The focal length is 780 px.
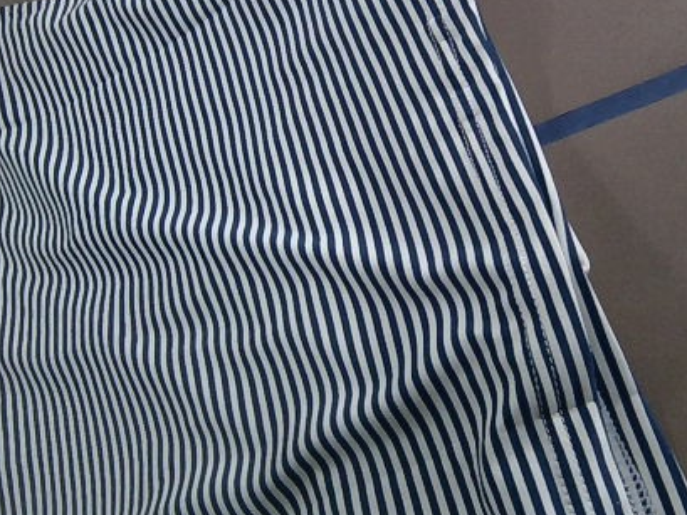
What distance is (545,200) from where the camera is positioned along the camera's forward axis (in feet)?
0.92

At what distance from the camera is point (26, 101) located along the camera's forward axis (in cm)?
47.3

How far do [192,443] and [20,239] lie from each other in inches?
6.98

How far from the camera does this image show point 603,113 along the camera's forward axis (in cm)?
29.0

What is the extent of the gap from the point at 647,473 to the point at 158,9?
0.34 m

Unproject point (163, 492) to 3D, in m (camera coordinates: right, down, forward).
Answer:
(-0.075, 0.099, 0.332)

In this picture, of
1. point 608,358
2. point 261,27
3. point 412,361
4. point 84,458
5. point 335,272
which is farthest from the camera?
point 261,27

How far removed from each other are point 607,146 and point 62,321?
273mm

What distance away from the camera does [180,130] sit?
0.40 metres

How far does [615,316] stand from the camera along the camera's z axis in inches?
10.48

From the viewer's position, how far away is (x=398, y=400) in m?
0.28

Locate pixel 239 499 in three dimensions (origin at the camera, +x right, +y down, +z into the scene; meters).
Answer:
(-0.040, 0.095, 0.307)

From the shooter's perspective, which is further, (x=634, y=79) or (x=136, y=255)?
(x=136, y=255)

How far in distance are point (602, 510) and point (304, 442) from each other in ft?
0.36

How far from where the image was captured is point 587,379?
253 millimetres

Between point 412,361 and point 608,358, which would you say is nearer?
point 608,358

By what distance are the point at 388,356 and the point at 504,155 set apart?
0.292ft

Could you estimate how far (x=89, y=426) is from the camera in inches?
14.72

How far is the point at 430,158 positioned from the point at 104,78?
8.65 inches

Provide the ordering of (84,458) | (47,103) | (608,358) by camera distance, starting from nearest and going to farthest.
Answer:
1. (608,358)
2. (84,458)
3. (47,103)

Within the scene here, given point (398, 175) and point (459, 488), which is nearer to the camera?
point (459, 488)

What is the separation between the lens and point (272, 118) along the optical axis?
1.218 feet

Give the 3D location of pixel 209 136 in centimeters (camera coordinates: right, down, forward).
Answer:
(-6.6, -6.0, 39.2)
